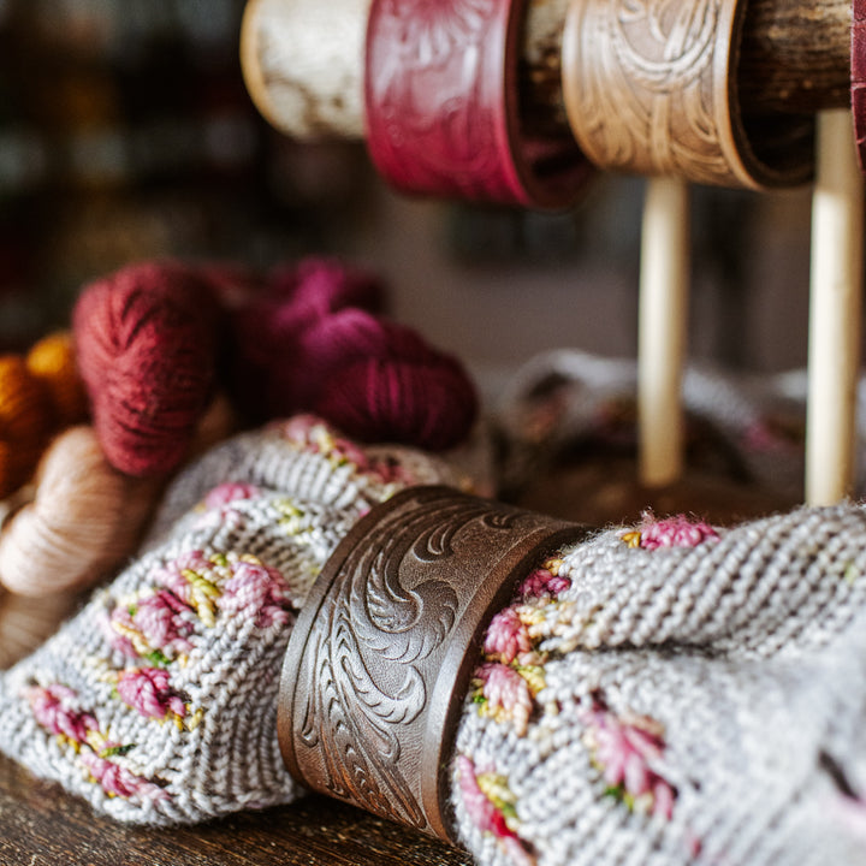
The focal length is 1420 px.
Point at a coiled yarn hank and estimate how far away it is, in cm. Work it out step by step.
Pixel: (347, 361)
Edges: (241, 310), (472, 423)
Apparent size = √((472 − 241)² + (423 − 310)²) = 257 px
True size ≈ 8.7 cm
Depth = focal length × true size ÷ apparent size = 1420 × 8.7 ÷ 257 = 48.1 cm
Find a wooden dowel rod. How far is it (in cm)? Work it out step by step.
Pixel: (835, 312)
Edges: (828, 503), (838, 110)
Apparent size = √((838 − 828)² + (503 − 110)²) = 393 px
True size ≈ 13.1 cm
Depth = focal length × true size ÷ apparent size = 1420 × 13.1 ÷ 393 = 47.3 cm
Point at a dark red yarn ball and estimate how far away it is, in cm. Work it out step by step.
Pixel: (147, 361)
Edges: (142, 474), (152, 262)
Apparent size = √((152 − 142)² + (474 − 262)²) = 212 px
True size ≈ 6.5 cm
Depth = focal length × true size ÷ apparent size = 1420 × 6.5 ÷ 212 = 43.5 cm
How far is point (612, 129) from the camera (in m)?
0.46
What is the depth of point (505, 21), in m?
0.46
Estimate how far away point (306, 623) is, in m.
0.39
